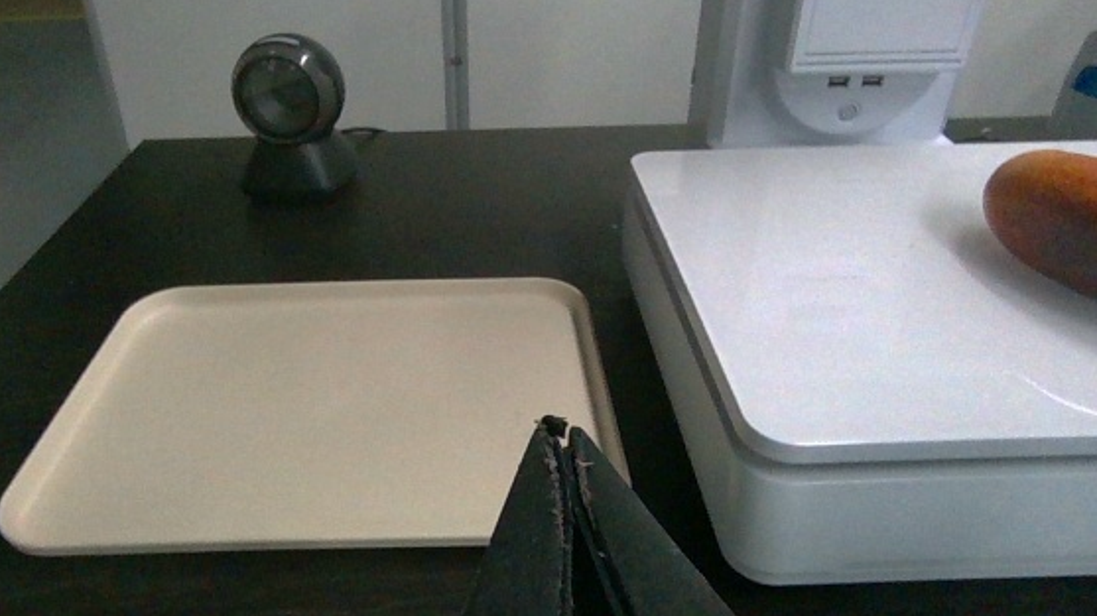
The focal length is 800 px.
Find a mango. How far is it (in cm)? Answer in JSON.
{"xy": [1046, 217], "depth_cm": 36.5}
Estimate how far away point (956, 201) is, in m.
0.457
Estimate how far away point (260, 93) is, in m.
0.656
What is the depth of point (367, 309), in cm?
53.0
